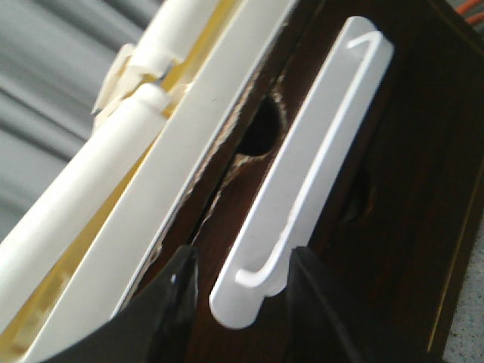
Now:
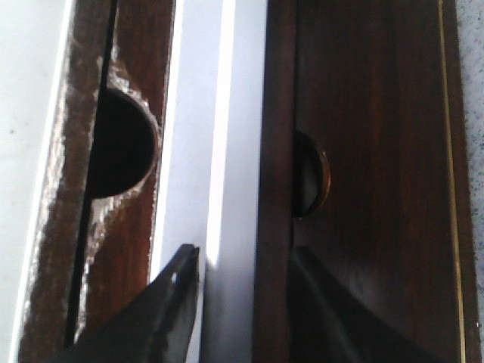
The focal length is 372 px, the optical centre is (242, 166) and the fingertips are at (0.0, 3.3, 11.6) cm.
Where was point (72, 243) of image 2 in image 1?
[221, 170]
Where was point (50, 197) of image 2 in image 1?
[221, 141]
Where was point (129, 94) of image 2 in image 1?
[278, 104]
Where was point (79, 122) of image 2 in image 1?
[249, 108]
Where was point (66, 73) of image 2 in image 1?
[254, 80]
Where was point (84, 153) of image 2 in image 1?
[245, 126]
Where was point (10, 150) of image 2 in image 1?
[209, 108]
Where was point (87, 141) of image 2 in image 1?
[248, 120]
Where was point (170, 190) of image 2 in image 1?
[280, 166]
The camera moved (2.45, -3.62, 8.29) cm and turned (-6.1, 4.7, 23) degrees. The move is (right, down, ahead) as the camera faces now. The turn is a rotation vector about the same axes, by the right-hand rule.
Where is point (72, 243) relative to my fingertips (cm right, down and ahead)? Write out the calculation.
In image 1: (221, 170)
Lens distortion: small
With the camera's turn undone = (221, 170) rotated by (6.1, -4.7, -23) degrees = (186, 145)
Shift in x = 186 - 72 = 114 px
Pixels from centre = 186 - 242 = -56 px
Depth = (focal length * move right - pixels from centre * move ahead) / shift = (372 * 2.45 - (-56) * 8.29) / 114 = (911.4 - (-464.24)) / 114 = 1375.64 / 114 = 12.1 cm
Right of the camera = (x - centre x) * depth / focal length = (72 - 242) * 12.1 / 372 = -5.5 cm
Down from the camera = (y - centre y) * depth / focal length = (243 - 166) * 12.1 / 372 = 2.5 cm
Offset = (right, down, depth) - fingertips = (-5.5, 2.5, 12.1) - (0.0, 3.3, 11.6) = (-5.5, -0.8, 0.5) cm
Between the fingers? no
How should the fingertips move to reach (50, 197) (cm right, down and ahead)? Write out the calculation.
In image 1: (221, 141)
Lens distortion: small
With the camera's turn undone = (221, 141) rotated by (6.1, -4.7, -23) degrees = (174, 118)
Shift in x = 174 - 50 = 124 px
Pixels from centre = 174 - 242 = -68 px
Depth = (focal length * move right - pixels from centre * move ahead) / shift = (372 * 2.45 - (-68) * 8.29) / 124 = (911.4 - (-563.72)) / 124 = 1475.12 / 124 = 11.9 cm
Right of the camera = (x - centre x) * depth / focal length = (50 - 242) * 11.9 / 372 = -6.1 cm
Down from the camera = (y - centre y) * depth / focal length = (197 - 166) * 11.9 / 372 = 1.0 cm
Offset = (right, down, depth) - fingertips = (-6.1, 1.0, 11.9) - (0.0, 3.3, 11.6) = (-6.1, -2.3, 0.3) cm
Between the fingers? no
